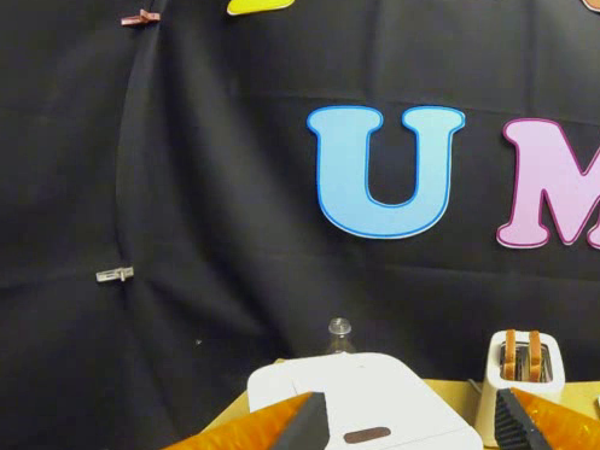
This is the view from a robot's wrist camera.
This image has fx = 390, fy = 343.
Which of the point at (575, 203) and the point at (396, 93) is the camera farther from?
The point at (396, 93)
Is the point at (162, 259) in excess of 50 centimetres from the lens? (Y/N)
Y
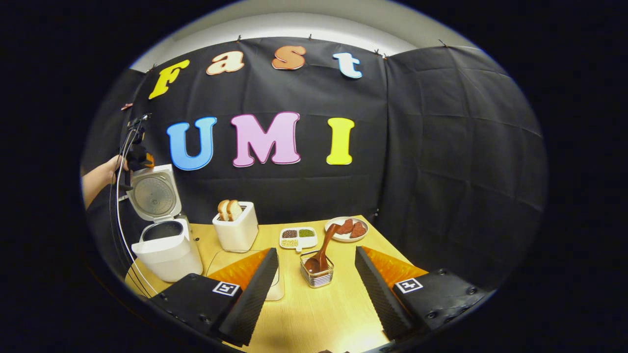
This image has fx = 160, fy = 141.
Which of the plate at (343, 236) and the point at (244, 162) is the camera farther from?
The point at (244, 162)
Is the point at (221, 249) in excess of 100 centimetres from the lens? (Y/N)
N
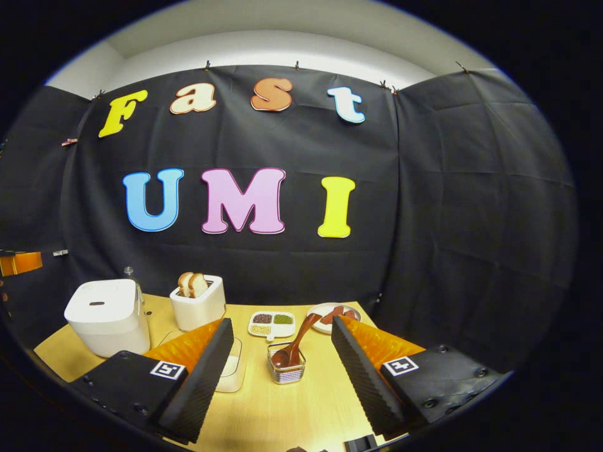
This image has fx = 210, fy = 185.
Which of the point at (250, 156) and the white toaster at (198, 301) is the camera farther from?
The point at (250, 156)
Is the shallow white dish at (230, 370) in excess of 18 centimetres from the lens? (Y/N)
Y
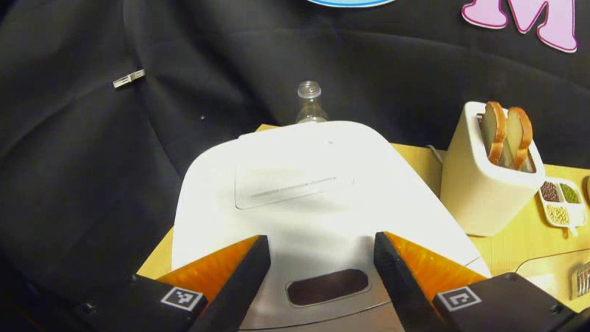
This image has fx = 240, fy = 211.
Which of the point at (436, 41) and the point at (219, 77) is the camera farther from?
The point at (219, 77)
Is the point at (140, 68) in excess of 100 centimetres from the lens? (Y/N)
N
